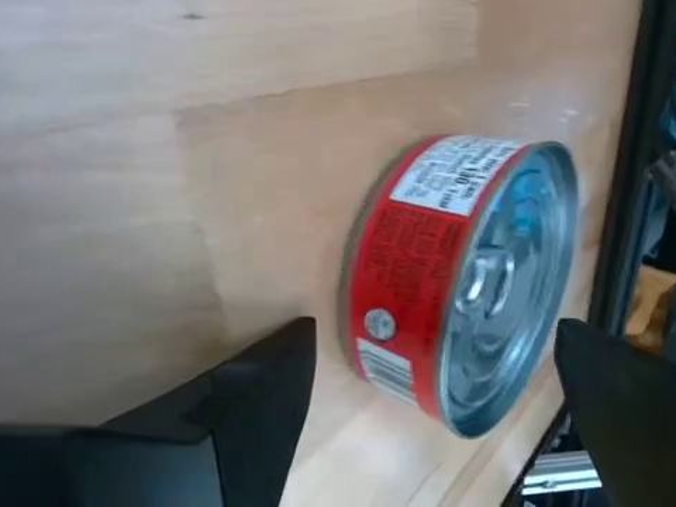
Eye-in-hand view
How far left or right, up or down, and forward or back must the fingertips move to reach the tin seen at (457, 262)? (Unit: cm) Right: 0.7 centimetres / up: 1.9 centimetres / back: 0.1 centimetres.
